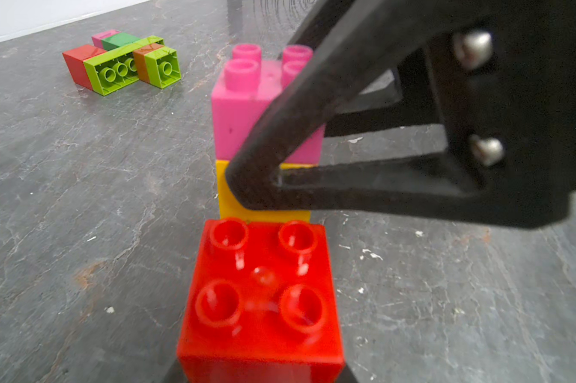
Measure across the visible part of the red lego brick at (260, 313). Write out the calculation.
True span ~ 3.4 cm
Edge pixels: (186, 309), (338, 319)
Span in pixels = sqrt((338 - 186)**2 + (319 - 309)**2) = 152 px
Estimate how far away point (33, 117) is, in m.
0.286
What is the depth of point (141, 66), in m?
0.331
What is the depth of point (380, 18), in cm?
5.1
